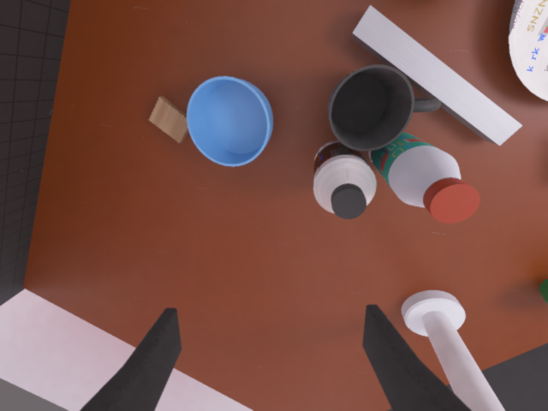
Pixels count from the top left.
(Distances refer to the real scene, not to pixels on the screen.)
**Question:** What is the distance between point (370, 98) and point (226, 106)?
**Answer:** 17.7 cm

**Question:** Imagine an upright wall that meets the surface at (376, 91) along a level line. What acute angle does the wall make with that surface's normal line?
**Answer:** 0 degrees

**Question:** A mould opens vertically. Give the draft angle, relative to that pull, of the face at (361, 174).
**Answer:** 36 degrees

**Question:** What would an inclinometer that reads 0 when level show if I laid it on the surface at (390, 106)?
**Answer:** 87 degrees

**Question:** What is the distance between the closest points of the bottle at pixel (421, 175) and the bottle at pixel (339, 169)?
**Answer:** 1.0 cm

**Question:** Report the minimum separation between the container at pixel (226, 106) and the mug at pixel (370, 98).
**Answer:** 6.4 cm

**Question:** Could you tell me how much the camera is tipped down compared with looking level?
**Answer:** 62 degrees

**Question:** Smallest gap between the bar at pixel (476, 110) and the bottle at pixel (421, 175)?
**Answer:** 4.2 cm

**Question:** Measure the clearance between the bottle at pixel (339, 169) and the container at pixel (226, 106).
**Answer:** 6.4 cm

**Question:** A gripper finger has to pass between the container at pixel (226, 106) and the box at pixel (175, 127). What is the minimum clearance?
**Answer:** 1.5 cm

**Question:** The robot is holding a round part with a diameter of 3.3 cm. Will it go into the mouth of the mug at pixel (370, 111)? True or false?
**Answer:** true

